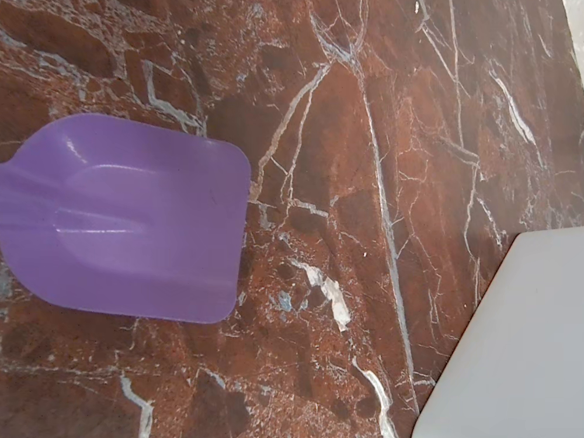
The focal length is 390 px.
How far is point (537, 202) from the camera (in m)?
0.404
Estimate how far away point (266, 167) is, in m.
0.210
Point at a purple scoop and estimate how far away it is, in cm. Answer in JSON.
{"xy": [112, 208], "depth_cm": 15.7}
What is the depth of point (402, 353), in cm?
26.9
